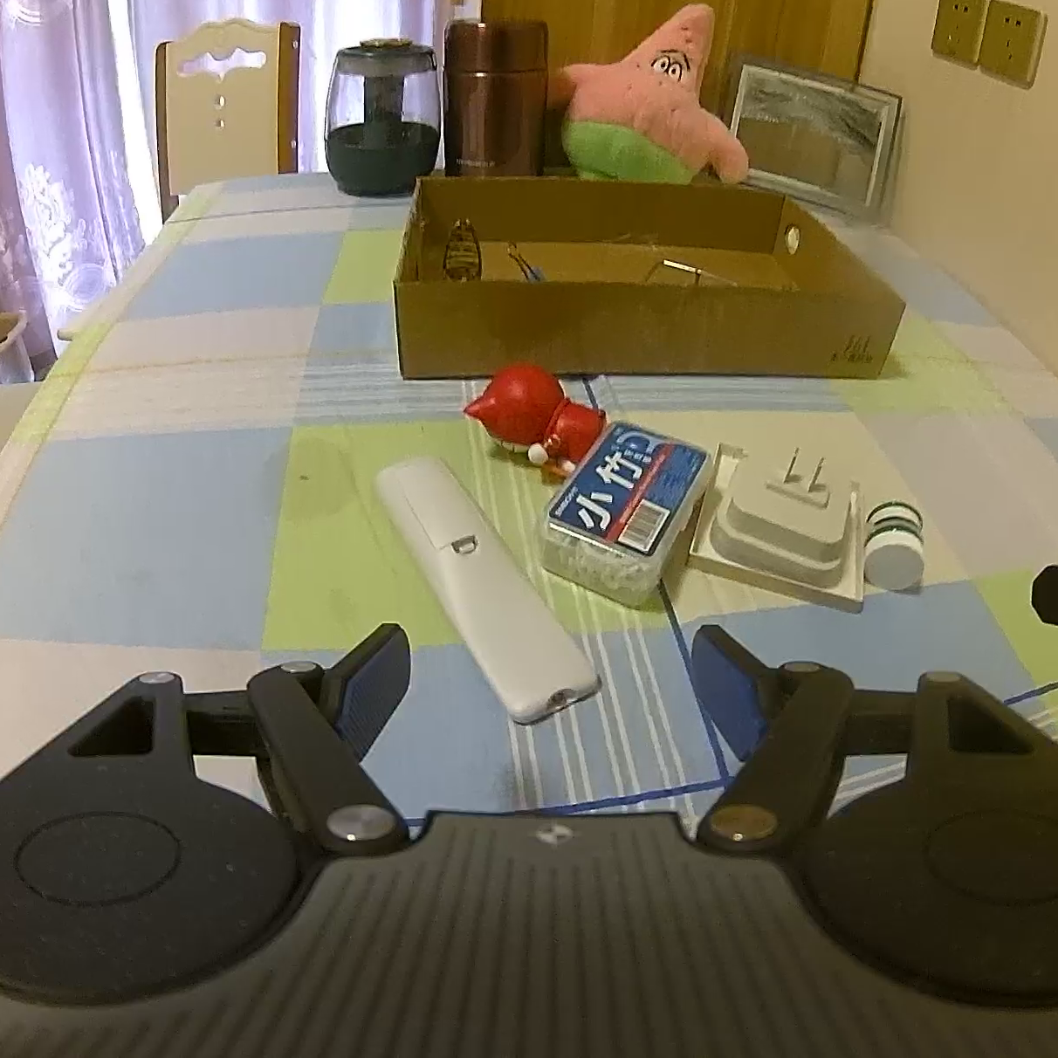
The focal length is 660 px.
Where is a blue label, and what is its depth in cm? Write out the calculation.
Pixel: (628, 509)
Edges: (584, 462), (675, 511)
Span in the image = √((675 - 584)² + (511 - 462)²) = 103 px
True span ≈ 4.7 cm
Depth = focal length · true span / span in the image = 660 · 4.7 / 103 = 30.1 cm
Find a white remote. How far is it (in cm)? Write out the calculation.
Pixel: (483, 583)
Edges: (443, 609), (518, 563)
Span in the image = √((518 - 443)² + (609 - 563)²) = 88 px
True span ≈ 3.8 cm
Depth = focal length · true span / span in the image = 660 · 3.8 / 88 = 28.5 cm
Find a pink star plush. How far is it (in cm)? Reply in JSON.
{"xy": [658, 103], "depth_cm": 58.7}
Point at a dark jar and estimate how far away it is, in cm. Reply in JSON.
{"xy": [382, 120], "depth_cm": 59.1}
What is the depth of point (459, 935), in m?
0.045
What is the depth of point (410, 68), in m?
0.555
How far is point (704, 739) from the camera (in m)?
0.232
